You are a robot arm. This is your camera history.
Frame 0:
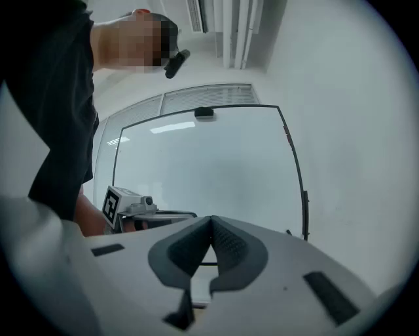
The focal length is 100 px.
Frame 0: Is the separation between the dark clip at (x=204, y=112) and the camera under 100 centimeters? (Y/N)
Y

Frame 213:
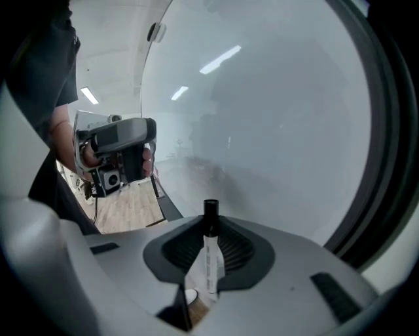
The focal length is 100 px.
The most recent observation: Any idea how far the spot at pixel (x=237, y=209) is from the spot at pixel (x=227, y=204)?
Looks like 1.7 centimeters.

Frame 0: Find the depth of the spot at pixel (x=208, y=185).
It's 48.2 centimeters away.

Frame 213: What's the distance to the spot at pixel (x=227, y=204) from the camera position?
Roughly 13.3 centimeters from the viewpoint.

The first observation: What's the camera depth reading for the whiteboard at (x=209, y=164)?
Roughly 50.4 centimeters.

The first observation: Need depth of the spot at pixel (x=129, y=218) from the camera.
Approximately 13.1 centimeters.

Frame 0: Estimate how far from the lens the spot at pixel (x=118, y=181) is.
The spot at pixel (x=118, y=181) sits about 53.1 centimeters away.

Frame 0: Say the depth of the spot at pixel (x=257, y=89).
About 95.2 centimeters from the camera.

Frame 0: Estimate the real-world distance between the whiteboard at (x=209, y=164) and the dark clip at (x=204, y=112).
I'd say 31.1 centimeters.

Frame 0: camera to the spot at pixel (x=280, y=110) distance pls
The spot at pixel (x=280, y=110) sits about 54.4 centimeters away.

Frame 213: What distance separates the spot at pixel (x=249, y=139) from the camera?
That's 9.0 centimeters.

